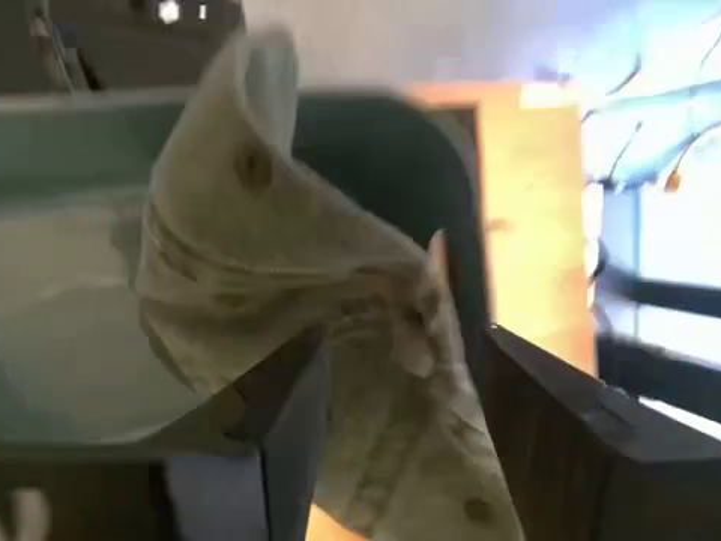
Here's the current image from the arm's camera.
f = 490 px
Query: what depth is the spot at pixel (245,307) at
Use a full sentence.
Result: The spot at pixel (245,307) has a depth from the camera of 4.8 in.
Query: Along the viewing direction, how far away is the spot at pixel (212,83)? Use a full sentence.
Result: The camera is separated from the spot at pixel (212,83) by 4.5 in.
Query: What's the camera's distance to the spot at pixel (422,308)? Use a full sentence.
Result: The z-distance from the camera to the spot at pixel (422,308) is 4.5 in.
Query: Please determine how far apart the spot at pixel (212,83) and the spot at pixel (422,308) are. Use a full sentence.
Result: From the spot at pixel (212,83) to the spot at pixel (422,308) it is 2.8 in.
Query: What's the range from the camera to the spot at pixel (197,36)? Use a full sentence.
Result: The spot at pixel (197,36) is at a depth of 10.8 in.
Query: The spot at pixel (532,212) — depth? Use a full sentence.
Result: The estimated depth of the spot at pixel (532,212) from the camera is 13.8 in.
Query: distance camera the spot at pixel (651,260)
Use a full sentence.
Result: The estimated depth of the spot at pixel (651,260) from the camera is 51.7 in.
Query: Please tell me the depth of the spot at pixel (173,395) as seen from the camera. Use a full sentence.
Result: The z-distance from the camera to the spot at pixel (173,395) is 11.2 in.
